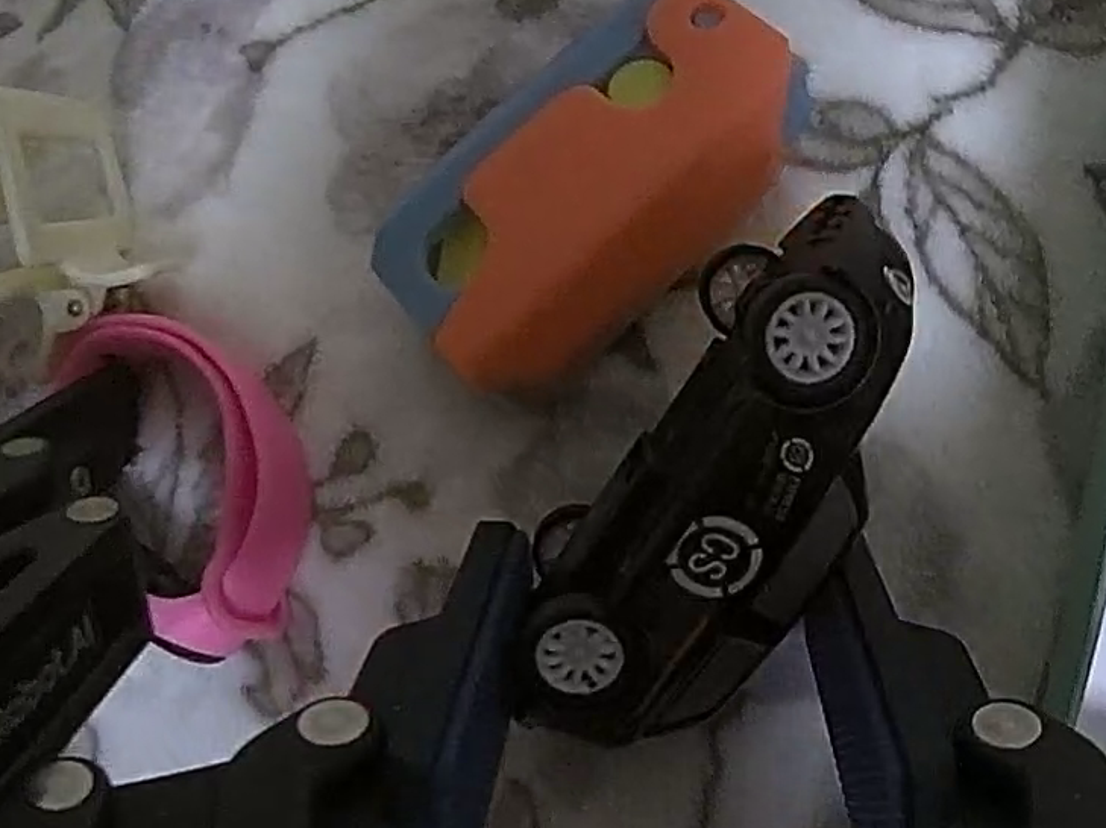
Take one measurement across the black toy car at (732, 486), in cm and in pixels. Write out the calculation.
Real span ≈ 2.8 cm
Endpoints: (646, 432), (844, 557)
Span in pixels = √((844 - 646)² + (557 - 432)²) = 234 px
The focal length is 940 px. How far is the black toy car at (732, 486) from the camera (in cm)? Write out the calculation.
Distance = focal length × real span / span in pixels = 940 × 2.8 / 234 = 11.2 cm
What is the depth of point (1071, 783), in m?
0.065
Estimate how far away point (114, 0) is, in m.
0.203
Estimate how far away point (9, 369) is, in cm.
16.8
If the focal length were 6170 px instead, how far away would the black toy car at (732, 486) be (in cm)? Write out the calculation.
Distance = focal length × real span / span in pixels = 6170 × 2.8 / 234 = 73.8 cm
